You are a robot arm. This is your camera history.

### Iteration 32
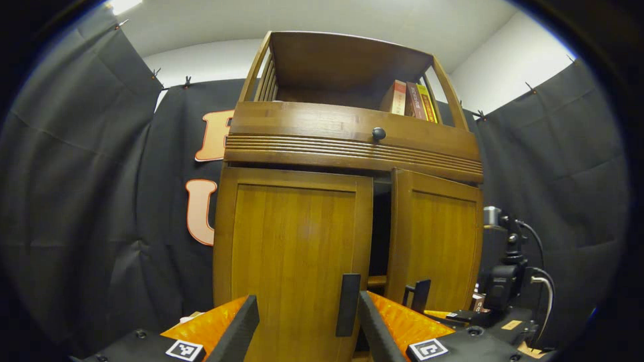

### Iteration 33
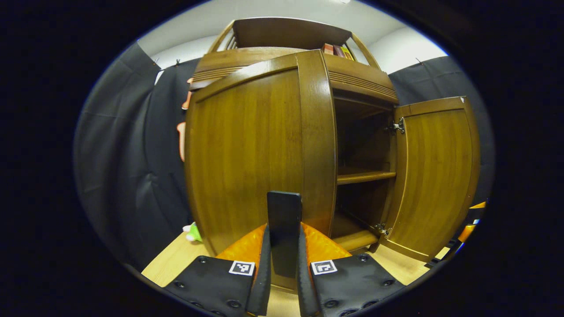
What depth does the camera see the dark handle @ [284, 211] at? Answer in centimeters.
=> 12.1cm.
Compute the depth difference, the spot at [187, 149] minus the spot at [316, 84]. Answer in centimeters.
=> 10.1cm.
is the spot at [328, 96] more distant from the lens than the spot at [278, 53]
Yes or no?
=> No.
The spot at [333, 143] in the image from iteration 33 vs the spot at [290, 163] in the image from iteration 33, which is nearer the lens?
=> The spot at [333, 143] in the image from iteration 33.
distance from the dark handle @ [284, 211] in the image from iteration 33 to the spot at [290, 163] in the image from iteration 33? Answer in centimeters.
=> 6.3cm.
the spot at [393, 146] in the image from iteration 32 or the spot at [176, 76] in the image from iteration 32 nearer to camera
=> The spot at [393, 146] in the image from iteration 32.
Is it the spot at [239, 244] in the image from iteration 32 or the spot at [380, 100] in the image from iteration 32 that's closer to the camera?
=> The spot at [239, 244] in the image from iteration 32.
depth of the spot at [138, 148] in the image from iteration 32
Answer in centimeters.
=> 74.8cm.
